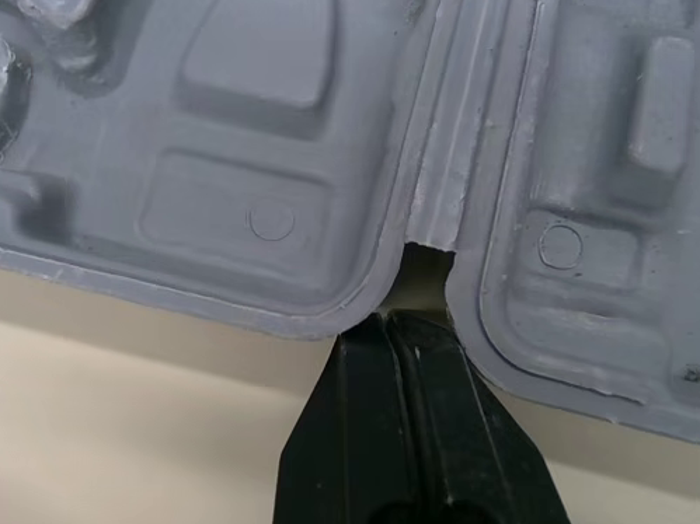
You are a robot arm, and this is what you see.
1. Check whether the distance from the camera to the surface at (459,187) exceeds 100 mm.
no
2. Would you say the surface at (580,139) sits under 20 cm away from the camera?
yes
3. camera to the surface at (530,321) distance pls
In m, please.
0.086 m
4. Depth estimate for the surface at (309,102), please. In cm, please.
9.9 cm
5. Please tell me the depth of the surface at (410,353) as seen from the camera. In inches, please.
3.1 in
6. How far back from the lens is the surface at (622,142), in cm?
9.5 cm
